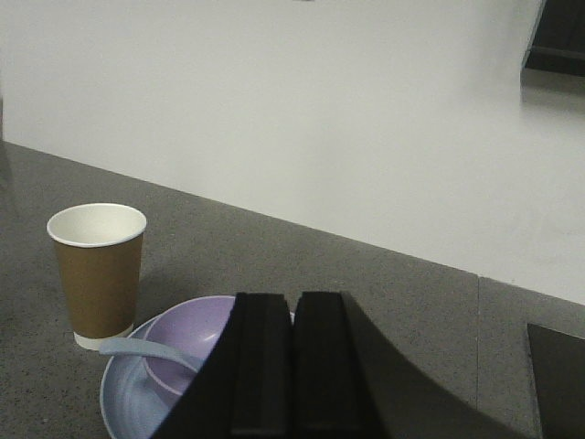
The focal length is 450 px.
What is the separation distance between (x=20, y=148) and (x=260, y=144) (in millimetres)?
553

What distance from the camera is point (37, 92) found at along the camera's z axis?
919mm

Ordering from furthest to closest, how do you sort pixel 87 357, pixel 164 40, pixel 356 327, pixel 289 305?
pixel 164 40 > pixel 289 305 > pixel 87 357 > pixel 356 327

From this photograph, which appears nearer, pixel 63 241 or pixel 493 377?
pixel 63 241

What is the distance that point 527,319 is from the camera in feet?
1.998

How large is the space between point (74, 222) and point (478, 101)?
529 millimetres

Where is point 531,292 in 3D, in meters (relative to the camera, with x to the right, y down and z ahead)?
(0.350, 0.129, 0.676)

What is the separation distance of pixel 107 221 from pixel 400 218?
438 millimetres

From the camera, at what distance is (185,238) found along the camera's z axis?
70.1 cm

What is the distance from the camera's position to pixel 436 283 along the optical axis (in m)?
0.664

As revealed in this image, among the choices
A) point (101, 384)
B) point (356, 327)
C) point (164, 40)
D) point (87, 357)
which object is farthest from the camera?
point (164, 40)

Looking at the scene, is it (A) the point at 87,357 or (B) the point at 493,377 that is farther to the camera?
(B) the point at 493,377

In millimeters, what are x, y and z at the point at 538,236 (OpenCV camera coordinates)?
(349, 45, 655)

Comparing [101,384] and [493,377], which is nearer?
[101,384]

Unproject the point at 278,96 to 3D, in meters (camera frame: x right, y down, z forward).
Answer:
(-0.024, -0.175, 0.735)

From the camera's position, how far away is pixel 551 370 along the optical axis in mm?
513

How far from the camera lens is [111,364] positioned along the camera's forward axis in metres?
0.415

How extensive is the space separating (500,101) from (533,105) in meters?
0.041

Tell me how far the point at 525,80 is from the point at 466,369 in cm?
37.5

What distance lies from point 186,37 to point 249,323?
2.463ft

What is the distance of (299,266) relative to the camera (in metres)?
0.663

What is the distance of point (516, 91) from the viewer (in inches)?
24.00

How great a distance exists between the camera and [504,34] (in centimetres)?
59.5
